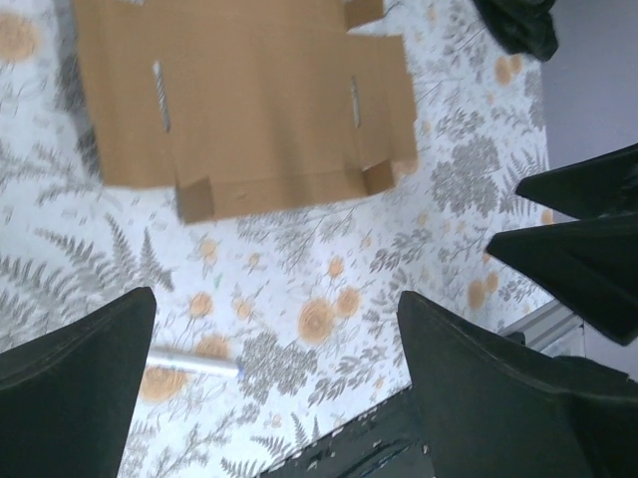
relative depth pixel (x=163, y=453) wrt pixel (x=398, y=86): -161 mm
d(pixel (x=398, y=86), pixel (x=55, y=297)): 381 mm
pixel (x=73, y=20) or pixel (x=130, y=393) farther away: pixel (x=73, y=20)
